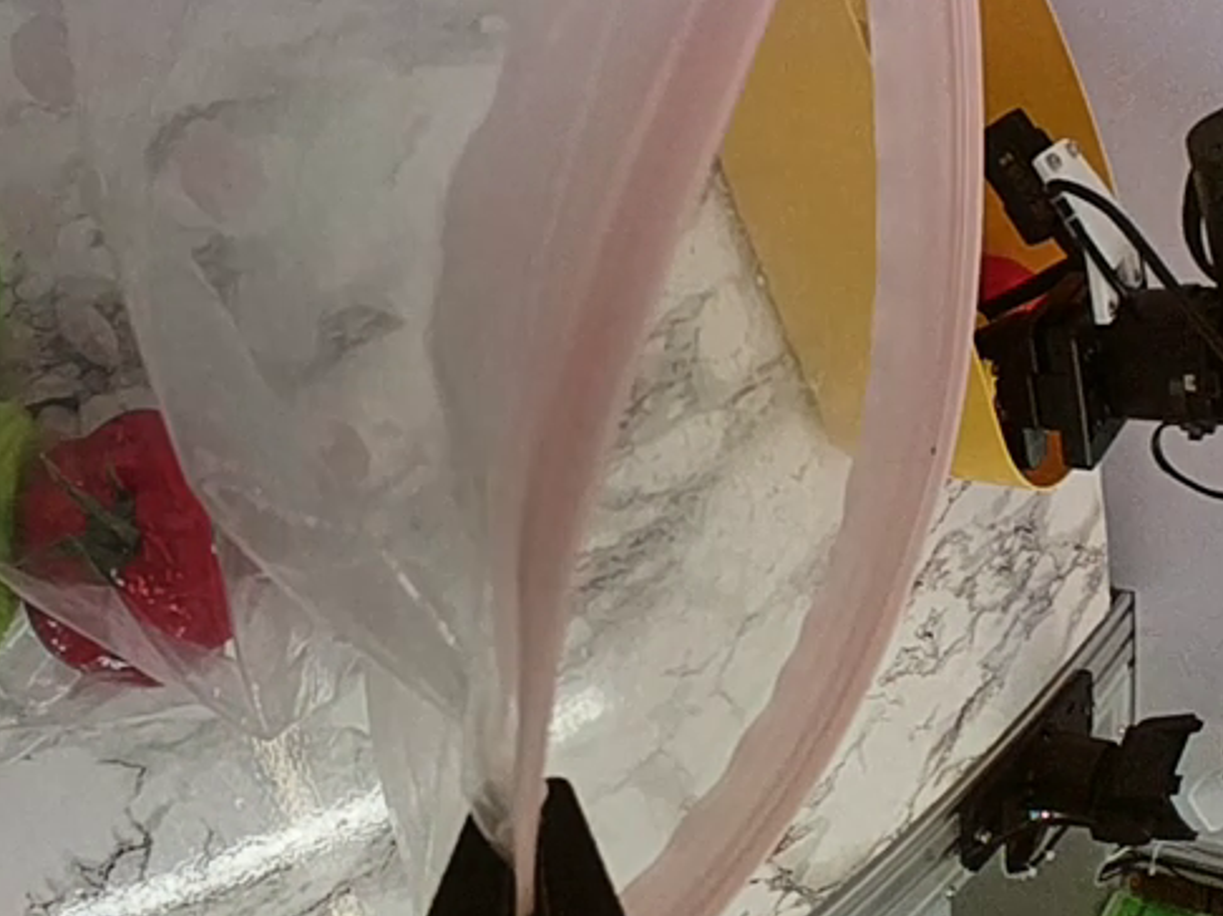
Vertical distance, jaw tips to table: 214 millimeters
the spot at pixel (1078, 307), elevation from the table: 151 millimeters
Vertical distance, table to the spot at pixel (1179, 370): 189 millimeters
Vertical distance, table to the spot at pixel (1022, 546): 0 millimeters
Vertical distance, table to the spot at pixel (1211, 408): 201 millimeters
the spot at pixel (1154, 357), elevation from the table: 178 millimeters
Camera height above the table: 299 millimeters
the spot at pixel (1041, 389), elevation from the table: 132 millimeters
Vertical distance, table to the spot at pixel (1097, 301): 157 millimeters
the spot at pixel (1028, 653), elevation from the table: 0 millimeters
